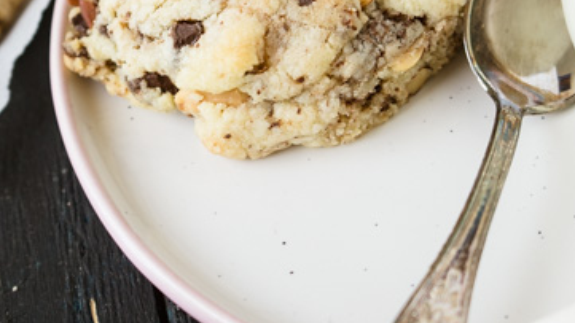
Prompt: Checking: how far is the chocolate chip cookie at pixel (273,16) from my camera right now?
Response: 32.1 cm

